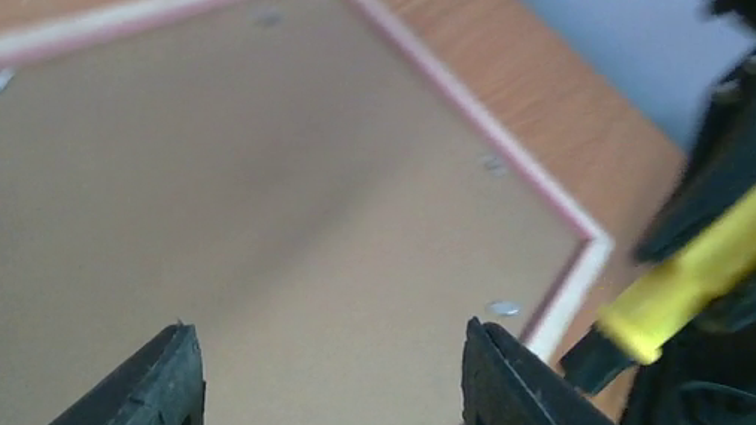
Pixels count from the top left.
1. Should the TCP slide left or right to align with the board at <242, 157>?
left
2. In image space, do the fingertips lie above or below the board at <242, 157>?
below
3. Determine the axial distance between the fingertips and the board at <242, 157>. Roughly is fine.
0.25 metres
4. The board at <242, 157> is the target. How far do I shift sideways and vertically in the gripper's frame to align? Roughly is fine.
left: 0.05 metres; down: 0.08 metres
